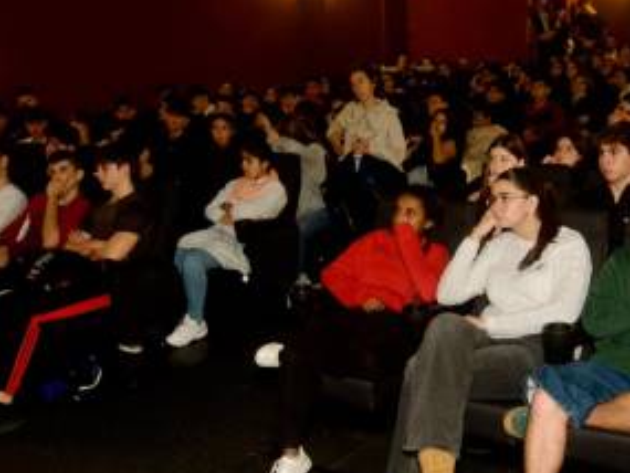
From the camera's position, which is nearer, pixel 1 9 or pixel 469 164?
pixel 469 164

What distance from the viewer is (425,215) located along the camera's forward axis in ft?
13.0

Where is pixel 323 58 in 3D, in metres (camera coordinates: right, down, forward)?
(0.14, -2.29, 13.21)

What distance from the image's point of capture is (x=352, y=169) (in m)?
6.50

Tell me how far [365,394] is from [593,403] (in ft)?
2.78

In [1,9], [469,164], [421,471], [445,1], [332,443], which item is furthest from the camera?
[445,1]

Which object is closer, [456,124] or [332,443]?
[332,443]

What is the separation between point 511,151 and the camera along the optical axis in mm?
4102

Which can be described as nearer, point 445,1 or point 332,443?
point 332,443

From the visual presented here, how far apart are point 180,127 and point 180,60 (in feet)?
11.5

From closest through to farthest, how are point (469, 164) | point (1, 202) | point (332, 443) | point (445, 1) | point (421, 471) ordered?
point (421, 471) → point (332, 443) → point (1, 202) → point (469, 164) → point (445, 1)

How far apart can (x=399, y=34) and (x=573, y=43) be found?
2569mm

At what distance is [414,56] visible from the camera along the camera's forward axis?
14.8 metres

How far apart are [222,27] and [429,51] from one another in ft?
13.6

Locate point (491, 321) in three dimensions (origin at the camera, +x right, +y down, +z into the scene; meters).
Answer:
(0.59, 0.28, 3.26)

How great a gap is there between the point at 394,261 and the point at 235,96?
22.6ft

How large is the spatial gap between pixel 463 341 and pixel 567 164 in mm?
2350

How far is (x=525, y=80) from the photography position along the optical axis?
9.97 metres

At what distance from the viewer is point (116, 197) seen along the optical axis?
5.18 m

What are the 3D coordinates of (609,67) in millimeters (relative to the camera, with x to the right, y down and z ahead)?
(3367, -1924, 11382)

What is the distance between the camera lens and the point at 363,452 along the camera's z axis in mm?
3692

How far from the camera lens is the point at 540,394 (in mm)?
2817

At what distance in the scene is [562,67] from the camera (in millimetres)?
11701
